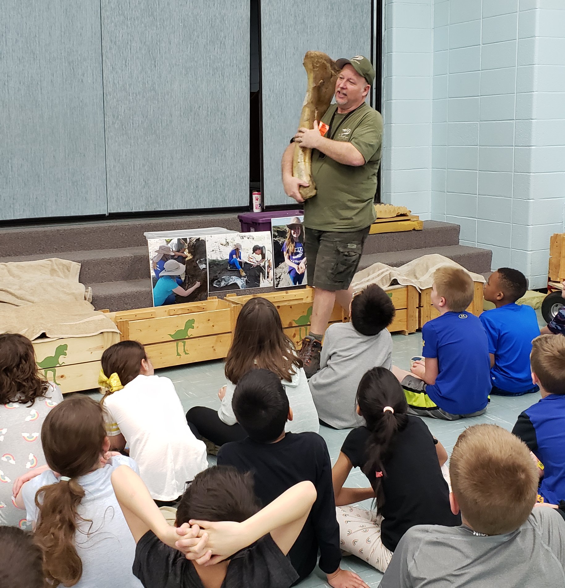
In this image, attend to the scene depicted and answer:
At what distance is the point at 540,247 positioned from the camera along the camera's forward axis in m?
5.63

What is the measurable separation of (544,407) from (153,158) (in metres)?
4.12

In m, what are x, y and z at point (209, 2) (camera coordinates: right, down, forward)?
(-0.57, -2.27, 5.61)

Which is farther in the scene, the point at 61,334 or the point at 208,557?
the point at 61,334

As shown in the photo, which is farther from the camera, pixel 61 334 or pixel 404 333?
pixel 404 333

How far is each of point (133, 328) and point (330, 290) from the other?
1115 mm

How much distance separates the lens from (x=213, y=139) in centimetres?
581

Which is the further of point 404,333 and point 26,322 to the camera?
point 404,333

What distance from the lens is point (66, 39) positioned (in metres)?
5.14

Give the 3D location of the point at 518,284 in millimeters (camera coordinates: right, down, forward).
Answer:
(1192, -50, 3645)

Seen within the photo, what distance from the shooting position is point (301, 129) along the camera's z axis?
4008mm

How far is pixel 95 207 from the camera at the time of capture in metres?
5.45

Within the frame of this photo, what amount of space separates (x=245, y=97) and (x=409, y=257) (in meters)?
1.89

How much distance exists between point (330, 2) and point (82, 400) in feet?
16.8

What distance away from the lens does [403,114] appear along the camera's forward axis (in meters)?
6.32

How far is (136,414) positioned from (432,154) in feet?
15.6

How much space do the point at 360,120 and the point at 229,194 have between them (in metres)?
2.20

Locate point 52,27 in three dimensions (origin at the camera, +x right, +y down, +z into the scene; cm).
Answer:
(-162, -189, 509)

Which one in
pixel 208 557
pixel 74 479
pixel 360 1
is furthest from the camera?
pixel 360 1

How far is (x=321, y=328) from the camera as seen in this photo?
4047 mm

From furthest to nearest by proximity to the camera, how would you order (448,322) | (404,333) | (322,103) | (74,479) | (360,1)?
1. (360,1)
2. (404,333)
3. (322,103)
4. (448,322)
5. (74,479)

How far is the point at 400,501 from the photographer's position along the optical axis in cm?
201

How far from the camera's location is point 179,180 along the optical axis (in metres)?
5.74
